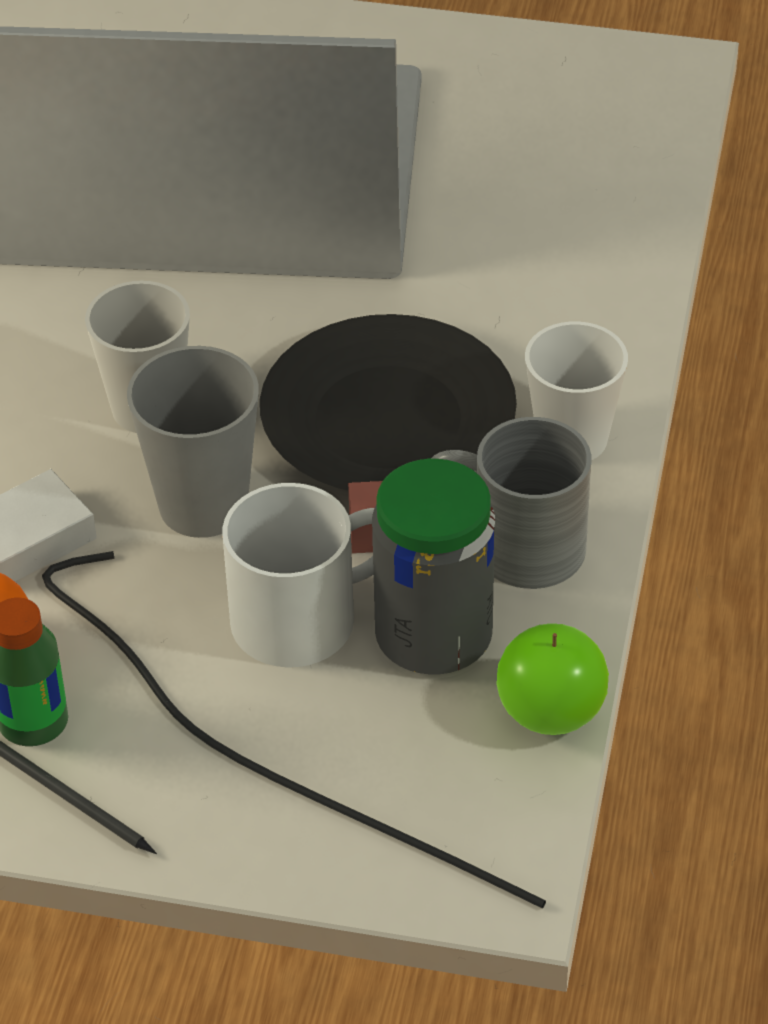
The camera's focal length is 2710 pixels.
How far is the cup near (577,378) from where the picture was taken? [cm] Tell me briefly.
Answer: Its depth is about 183 cm.
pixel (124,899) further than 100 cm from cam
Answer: Yes.
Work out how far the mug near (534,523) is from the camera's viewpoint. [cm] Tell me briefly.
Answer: About 170 cm.
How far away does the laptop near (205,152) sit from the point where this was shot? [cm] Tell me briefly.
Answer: It's 187 cm away.
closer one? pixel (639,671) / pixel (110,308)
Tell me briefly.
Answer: Pixel (110,308), I think.
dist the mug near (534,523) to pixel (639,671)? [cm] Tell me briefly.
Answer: approx 115 cm
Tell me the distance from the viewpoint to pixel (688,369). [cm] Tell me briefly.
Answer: Pixel (688,369) sits about 314 cm away.
